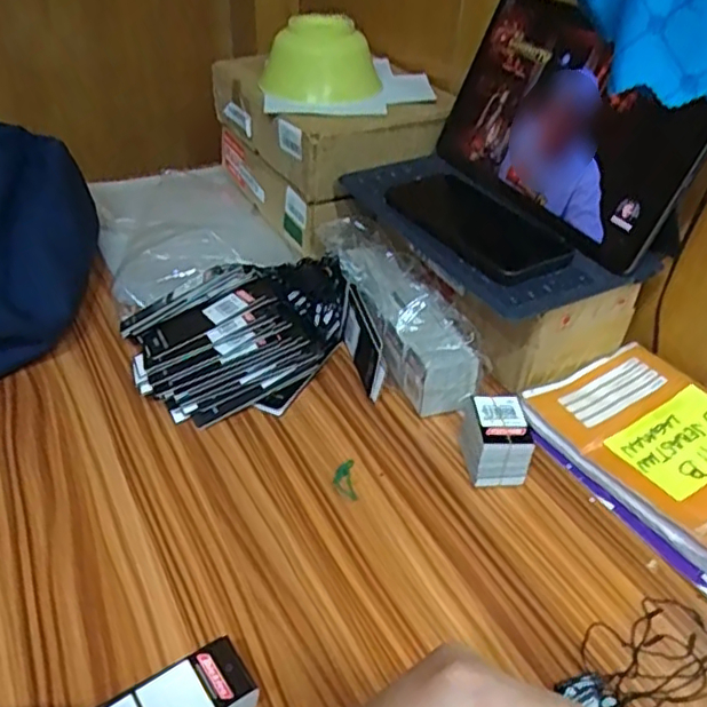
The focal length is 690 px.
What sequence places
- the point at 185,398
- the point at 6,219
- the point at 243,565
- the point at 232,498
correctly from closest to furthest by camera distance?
1. the point at 243,565
2. the point at 232,498
3. the point at 185,398
4. the point at 6,219

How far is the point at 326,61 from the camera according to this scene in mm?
729

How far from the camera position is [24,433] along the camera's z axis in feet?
1.800

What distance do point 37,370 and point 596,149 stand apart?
51.3cm

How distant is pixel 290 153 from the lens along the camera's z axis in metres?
0.727

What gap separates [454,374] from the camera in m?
0.563

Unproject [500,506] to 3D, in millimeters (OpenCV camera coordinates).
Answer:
(109, 113, 513)

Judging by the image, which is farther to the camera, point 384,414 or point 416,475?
point 384,414

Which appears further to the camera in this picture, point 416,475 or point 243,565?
point 416,475

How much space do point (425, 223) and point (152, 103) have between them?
73.7 centimetres

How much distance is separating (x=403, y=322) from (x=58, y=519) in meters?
0.299

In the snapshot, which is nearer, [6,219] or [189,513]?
[189,513]

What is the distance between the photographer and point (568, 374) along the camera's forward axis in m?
0.609

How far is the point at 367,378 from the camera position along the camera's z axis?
23.53 inches

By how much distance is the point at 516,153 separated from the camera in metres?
0.629

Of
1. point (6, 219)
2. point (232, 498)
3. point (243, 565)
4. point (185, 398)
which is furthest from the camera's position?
point (6, 219)

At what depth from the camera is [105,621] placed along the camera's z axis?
1.394 feet

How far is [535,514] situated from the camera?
507mm

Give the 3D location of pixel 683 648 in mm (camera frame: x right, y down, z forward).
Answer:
(203, 181, 425)

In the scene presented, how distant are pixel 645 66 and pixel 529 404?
26.8cm

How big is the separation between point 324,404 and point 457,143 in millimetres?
311

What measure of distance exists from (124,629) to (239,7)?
1102 mm

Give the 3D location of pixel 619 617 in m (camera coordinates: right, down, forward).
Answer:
(0.170, 0.168, 0.440)
